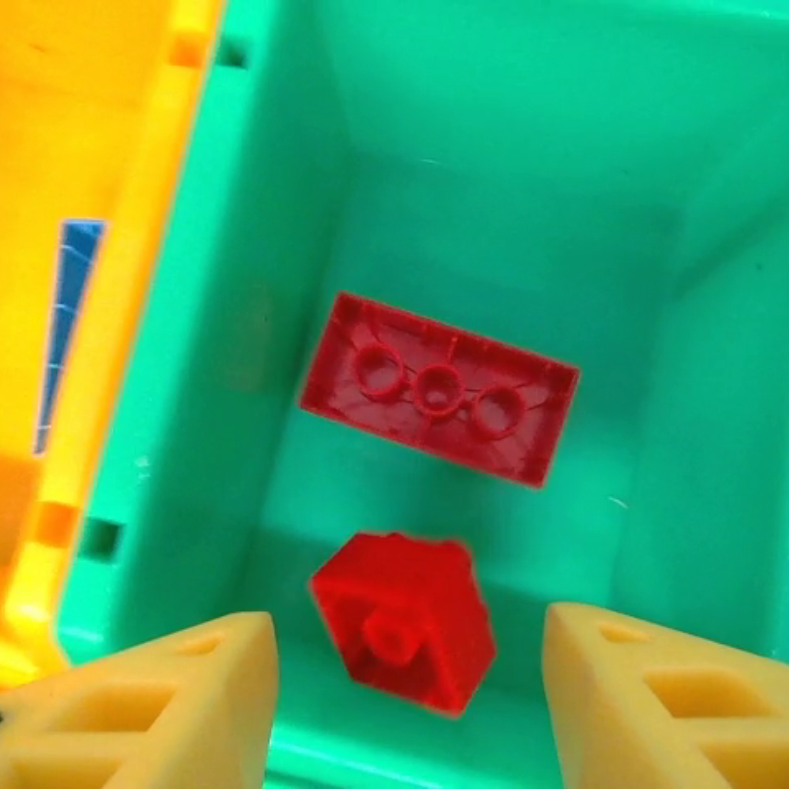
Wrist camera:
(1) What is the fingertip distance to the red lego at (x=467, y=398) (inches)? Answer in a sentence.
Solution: The fingertips are 3.0 in from the red lego at (x=467, y=398).
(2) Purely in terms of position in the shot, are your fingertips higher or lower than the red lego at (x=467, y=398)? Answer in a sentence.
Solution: In the shot, the fingertips appear lower than the red lego at (x=467, y=398).
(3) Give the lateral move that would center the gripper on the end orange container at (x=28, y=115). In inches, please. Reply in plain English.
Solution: 4.6 in left to line up with the end orange container.
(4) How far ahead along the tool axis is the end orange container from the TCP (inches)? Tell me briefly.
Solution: About 5.8 in along the axis.
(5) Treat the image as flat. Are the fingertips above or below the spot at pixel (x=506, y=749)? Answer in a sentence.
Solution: The fingertips appear above the spot at pixel (x=506, y=749) in the image.
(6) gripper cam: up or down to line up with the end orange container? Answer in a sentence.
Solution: That's a move up.
